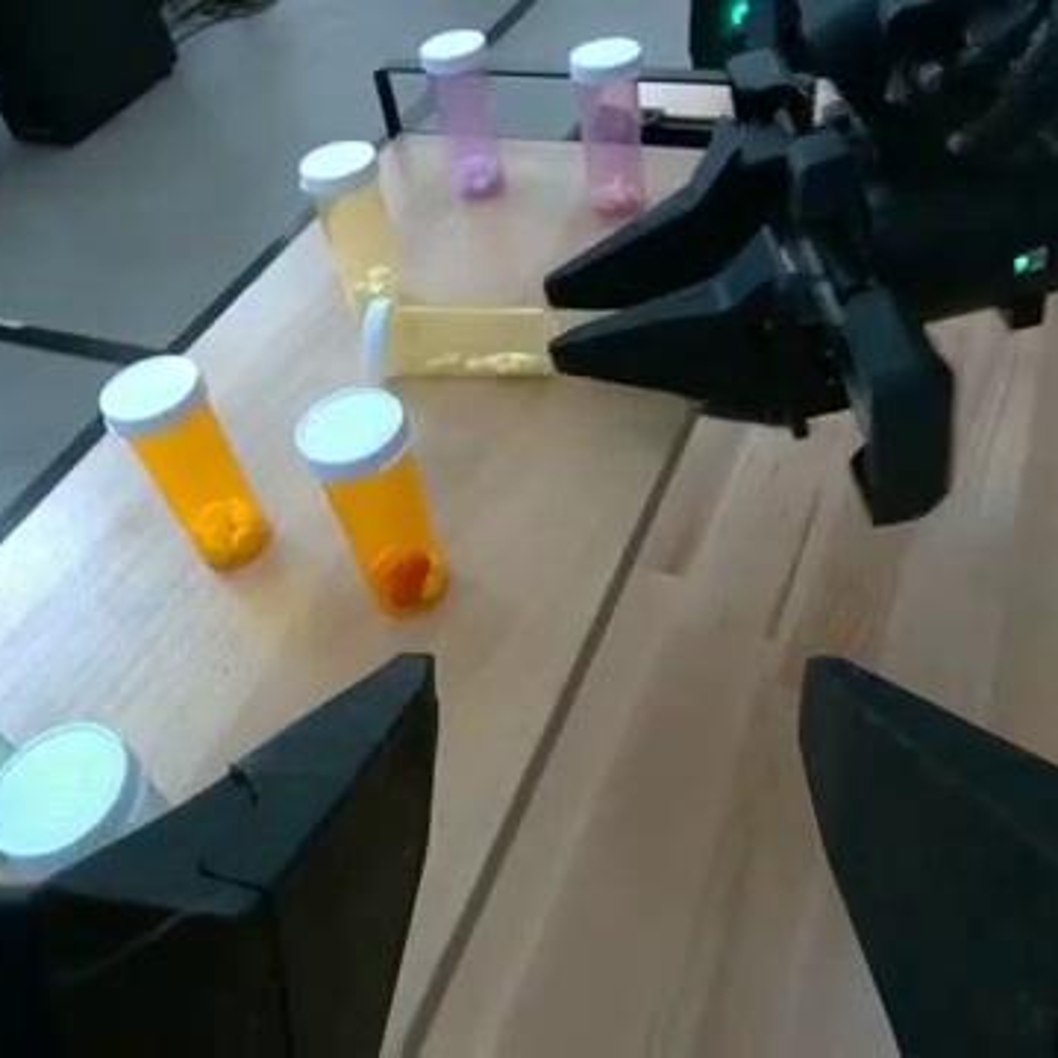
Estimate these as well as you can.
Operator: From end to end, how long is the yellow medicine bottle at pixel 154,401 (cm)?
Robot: ~6.5 centimeters.
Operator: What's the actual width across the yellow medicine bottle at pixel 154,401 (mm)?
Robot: ~22 millimeters.
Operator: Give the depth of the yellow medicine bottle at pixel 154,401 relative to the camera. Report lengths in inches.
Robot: ~9.5 inches.
